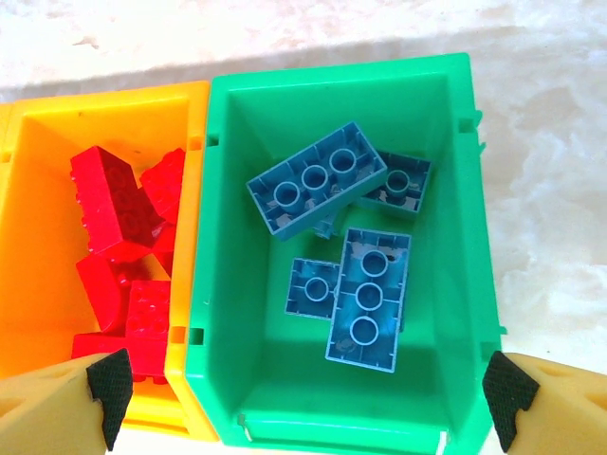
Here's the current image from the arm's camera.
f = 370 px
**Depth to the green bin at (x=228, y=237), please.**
17.4 cm

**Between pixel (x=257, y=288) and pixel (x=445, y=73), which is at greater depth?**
pixel (x=257, y=288)

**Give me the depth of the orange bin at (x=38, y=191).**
22.2 cm

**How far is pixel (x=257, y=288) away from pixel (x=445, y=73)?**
14.4 cm

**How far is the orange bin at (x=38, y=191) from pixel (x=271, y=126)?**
14.7 cm

